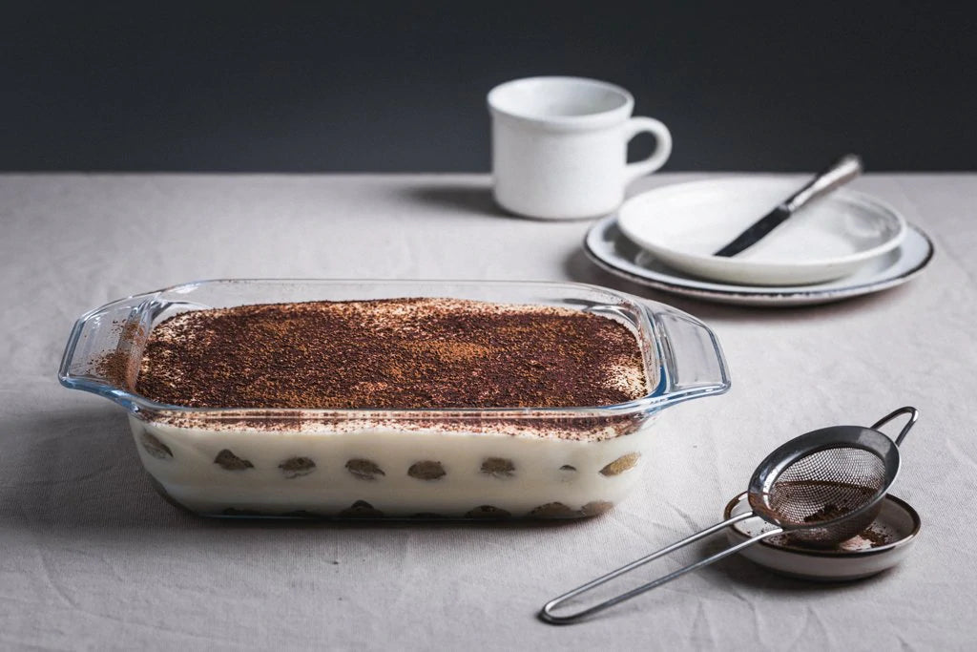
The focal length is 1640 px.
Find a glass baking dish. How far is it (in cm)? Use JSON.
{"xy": [396, 441], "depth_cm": 69.5}
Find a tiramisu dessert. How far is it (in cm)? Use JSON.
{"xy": [393, 408], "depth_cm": 71.0}
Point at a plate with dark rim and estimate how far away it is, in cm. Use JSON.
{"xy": [700, 288], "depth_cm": 94.1}
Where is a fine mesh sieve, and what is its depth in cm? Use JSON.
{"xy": [791, 500], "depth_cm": 71.4}
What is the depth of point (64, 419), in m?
0.82
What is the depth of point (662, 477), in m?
0.78
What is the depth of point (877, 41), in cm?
137.8
